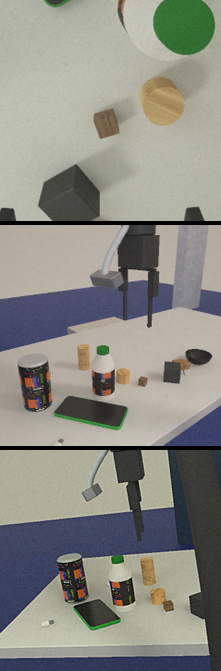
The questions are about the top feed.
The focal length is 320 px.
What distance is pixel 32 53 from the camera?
0.930 ft

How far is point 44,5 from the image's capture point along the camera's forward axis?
267mm

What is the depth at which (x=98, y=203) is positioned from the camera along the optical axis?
0.321 meters

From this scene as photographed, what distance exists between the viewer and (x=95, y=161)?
330 mm

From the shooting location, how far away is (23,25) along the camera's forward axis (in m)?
0.273

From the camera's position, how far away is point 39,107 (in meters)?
0.305

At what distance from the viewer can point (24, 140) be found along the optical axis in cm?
31.8
